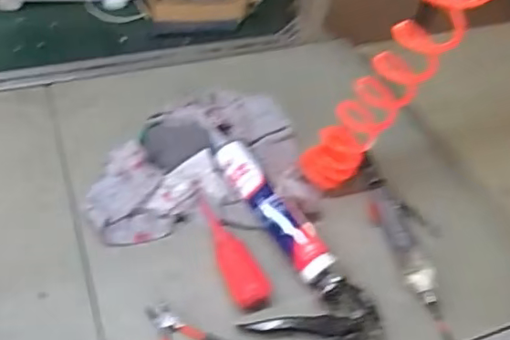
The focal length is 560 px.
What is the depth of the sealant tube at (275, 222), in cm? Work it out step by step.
Endpoints: (224, 144), (324, 278)
Actual size ≈ 23.5 cm
Size in pixels = sqrt((324 - 224)^2 + (278 - 144)^2) = 167 px
Distance from the camera = focal length * actual size / size in pixels = 560 * 23.5 / 167 = 78.8 cm
